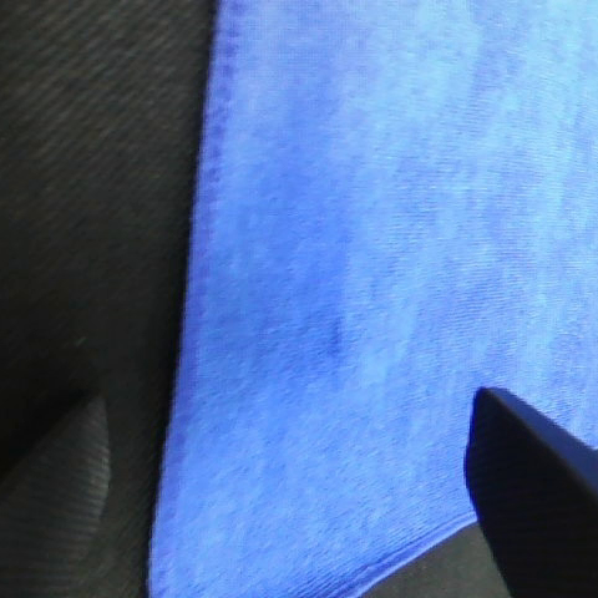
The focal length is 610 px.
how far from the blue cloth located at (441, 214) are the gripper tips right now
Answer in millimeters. 97
